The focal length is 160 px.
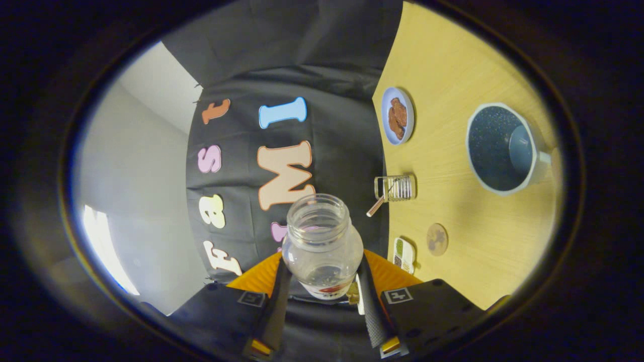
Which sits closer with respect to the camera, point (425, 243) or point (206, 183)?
point (425, 243)

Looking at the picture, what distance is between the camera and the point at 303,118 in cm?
83.0

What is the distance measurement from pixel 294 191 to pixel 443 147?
68.0 centimetres

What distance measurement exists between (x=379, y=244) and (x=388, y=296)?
2.559ft

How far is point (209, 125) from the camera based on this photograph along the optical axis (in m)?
0.92

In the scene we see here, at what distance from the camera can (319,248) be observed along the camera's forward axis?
0.318 feet

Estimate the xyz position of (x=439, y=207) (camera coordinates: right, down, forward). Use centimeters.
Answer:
(22.7, 4.6, 27.5)

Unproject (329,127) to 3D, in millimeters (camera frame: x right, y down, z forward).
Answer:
(14, -355, 804)

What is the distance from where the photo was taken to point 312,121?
818 millimetres

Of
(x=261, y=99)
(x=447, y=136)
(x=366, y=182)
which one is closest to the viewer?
(x=447, y=136)

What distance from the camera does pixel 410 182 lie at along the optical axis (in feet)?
1.28

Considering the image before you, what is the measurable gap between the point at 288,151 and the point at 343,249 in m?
0.79

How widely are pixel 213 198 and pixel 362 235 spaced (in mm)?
912

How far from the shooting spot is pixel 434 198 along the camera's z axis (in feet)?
0.98

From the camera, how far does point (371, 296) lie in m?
0.07

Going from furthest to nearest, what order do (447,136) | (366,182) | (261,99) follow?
1. (261,99)
2. (366,182)
3. (447,136)

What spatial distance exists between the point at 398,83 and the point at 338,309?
1.19 meters

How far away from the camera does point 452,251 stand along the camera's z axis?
0.21 metres

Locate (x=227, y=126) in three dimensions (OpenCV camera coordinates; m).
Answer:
(-0.662, -0.467, 0.891)

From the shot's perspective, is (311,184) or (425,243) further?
(311,184)

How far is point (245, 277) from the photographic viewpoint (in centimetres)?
8.7

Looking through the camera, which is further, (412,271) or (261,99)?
(261,99)

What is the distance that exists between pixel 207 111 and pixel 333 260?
4.872 ft
